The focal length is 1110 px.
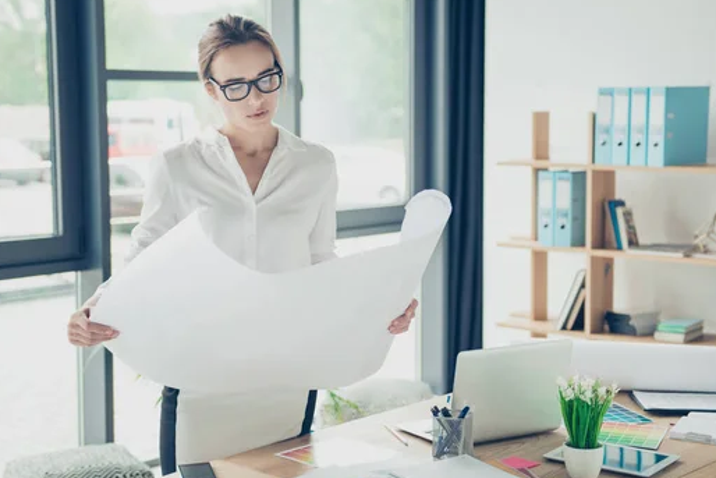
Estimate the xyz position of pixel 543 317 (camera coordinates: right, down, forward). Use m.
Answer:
(0.76, 0.32, 4.56)

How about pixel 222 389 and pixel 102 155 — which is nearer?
pixel 222 389

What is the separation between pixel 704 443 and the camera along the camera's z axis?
244 centimetres

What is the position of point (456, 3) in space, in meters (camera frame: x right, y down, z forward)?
(0.46, -1.09, 5.17)

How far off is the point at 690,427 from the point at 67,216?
7.56 ft

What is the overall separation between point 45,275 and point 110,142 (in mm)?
549

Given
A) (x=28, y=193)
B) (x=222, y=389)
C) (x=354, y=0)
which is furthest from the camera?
(x=354, y=0)

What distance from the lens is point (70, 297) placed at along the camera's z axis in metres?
4.01

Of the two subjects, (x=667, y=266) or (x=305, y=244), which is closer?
(x=305, y=244)

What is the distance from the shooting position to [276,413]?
2.52 m

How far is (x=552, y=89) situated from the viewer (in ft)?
14.9

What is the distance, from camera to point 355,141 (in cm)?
502

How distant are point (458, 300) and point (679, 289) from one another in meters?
1.31

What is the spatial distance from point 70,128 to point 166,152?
1491mm

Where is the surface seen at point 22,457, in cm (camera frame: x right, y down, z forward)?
(-108, 70, 355)

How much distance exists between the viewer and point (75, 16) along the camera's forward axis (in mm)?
3882

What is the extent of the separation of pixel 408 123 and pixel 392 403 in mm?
1373

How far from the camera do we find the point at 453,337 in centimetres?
530

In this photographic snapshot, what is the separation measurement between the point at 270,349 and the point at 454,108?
10.2ft

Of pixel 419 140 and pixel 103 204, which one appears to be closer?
pixel 103 204

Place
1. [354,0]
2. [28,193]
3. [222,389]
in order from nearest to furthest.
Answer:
[222,389] → [28,193] → [354,0]

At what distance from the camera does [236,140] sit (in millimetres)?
2590

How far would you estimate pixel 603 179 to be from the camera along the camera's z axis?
14.0 ft
